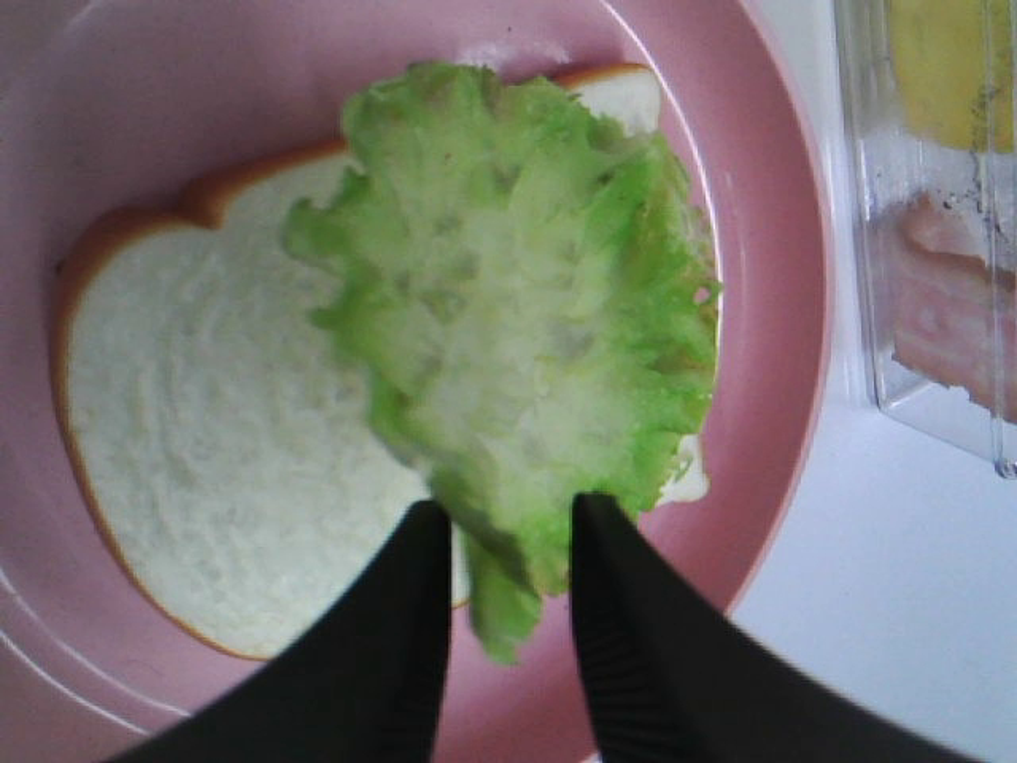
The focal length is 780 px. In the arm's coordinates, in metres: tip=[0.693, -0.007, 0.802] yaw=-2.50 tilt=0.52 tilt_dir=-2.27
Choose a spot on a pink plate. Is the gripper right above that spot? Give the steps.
Pink plate: at (779, 318)
Spot straight below the gripper: (395, 454)
Error right in the image ≈ 0.107 m
Error up in the image ≈ 0.019 m
Image right, in the arm's axes = (cos(yaw), sin(yaw)) = (cos(-2.50), sin(-2.50)) = (-0.801, -0.598)
Image up, in the arm's axes = (-sin(yaw), cos(yaw)) = (0.598, -0.801)
Move = error right × image right + error up × image up = 0.107 × (-0.801, -0.598) + 0.019 × (0.598, -0.801) = (-0.074, -0.079) m
Target = tip + move = (0.693, -0.007) + (-0.074, -0.079) = (0.619, -0.086) m
Length of the move = √((-0.074)² + (-0.079)²) = 0.108 m
Lined up (within 0.02 m)? 0.108 ≥ 0.02, so no
